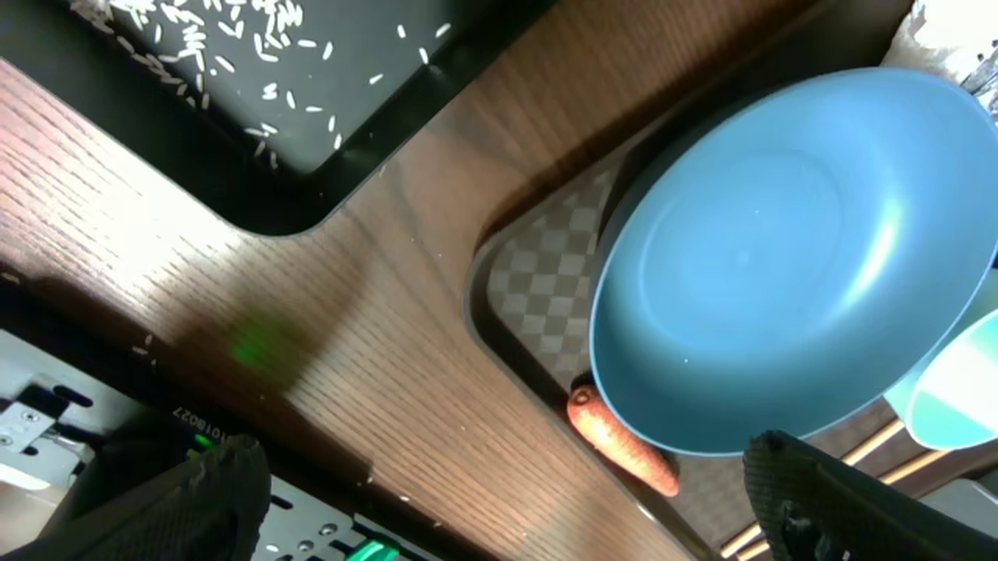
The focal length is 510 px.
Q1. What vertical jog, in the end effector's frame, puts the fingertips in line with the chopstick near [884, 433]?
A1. Move the gripper 19.7 cm down.

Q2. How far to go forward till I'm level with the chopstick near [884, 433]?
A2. 21.8 cm ahead.

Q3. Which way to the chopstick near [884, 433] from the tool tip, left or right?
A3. It's right for the chopstick near [884, 433].

